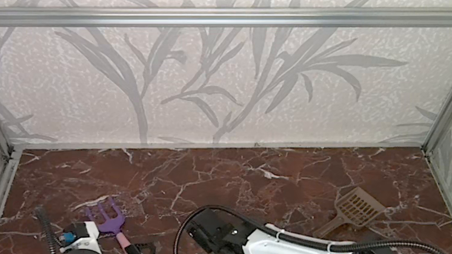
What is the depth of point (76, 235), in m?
0.723
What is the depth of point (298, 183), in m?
1.170
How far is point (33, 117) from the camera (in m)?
1.214
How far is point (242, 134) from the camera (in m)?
1.265
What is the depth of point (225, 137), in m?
1.277
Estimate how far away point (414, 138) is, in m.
1.281
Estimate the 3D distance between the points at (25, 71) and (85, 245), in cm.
57.9
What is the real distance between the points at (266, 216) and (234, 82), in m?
0.350
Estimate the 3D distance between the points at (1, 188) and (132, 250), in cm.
63.7
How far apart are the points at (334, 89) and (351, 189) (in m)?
0.262
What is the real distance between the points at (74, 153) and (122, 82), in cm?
25.6
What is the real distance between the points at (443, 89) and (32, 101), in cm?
107.2
